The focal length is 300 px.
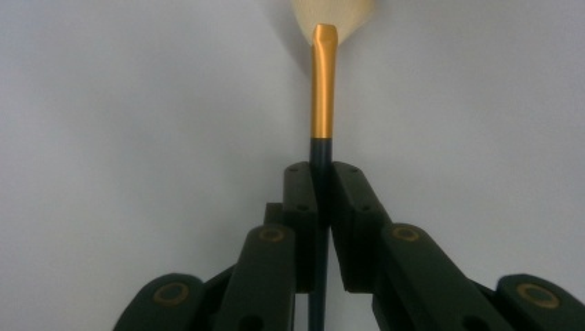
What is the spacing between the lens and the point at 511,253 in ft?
0.42

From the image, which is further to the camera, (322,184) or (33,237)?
(33,237)

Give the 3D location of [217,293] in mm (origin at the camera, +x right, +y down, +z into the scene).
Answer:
(-15, 26, 61)

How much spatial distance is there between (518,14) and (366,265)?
0.11 m

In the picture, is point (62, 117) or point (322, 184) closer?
point (322, 184)

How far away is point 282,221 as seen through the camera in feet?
0.24

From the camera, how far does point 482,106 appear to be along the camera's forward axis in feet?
0.39

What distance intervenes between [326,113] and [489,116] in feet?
0.25

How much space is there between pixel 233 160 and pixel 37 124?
0.08 meters

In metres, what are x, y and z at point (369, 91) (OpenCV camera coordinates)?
(0.030, -0.029, 0.119)

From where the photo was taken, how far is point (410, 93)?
4.66 inches

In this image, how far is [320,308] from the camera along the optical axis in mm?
99

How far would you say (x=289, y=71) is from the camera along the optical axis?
11.8 cm

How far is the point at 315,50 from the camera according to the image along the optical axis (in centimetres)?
8.3

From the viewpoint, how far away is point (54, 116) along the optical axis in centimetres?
12.2

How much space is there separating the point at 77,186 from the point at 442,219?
0.16m
